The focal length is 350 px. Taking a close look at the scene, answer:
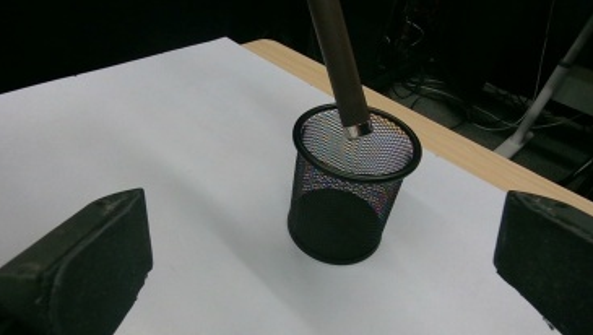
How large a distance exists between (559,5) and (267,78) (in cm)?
151.7

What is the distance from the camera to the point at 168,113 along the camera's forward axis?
1.379 ft

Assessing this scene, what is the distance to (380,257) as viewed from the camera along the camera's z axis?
0.960 ft

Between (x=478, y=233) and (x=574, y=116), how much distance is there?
168.0 centimetres

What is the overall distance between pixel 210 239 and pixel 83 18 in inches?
26.84

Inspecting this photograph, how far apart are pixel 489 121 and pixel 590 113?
1.343 ft

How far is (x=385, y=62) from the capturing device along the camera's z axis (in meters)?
1.832

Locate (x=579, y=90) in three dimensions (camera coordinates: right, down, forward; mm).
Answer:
(1063, -290, 1348)

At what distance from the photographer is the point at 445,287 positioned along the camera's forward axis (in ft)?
0.908

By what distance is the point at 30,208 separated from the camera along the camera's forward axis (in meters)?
0.295

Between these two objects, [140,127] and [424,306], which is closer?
[424,306]

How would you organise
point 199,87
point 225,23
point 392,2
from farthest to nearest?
point 392,2 > point 225,23 > point 199,87

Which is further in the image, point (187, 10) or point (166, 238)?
point (187, 10)

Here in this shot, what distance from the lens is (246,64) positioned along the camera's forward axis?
1.756 feet

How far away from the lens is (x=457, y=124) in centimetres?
166.9

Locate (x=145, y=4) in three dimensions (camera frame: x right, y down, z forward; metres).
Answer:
(-0.349, -0.377, 0.816)

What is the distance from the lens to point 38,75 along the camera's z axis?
2.336 feet

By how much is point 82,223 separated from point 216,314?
19.8cm

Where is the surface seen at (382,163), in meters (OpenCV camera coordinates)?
(0.069, -0.003, 0.287)

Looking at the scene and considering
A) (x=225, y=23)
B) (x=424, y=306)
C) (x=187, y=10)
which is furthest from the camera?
(x=225, y=23)

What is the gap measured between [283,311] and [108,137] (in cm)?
26.9

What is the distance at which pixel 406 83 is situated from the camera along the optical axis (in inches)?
75.19

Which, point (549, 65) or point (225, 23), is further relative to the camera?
point (549, 65)
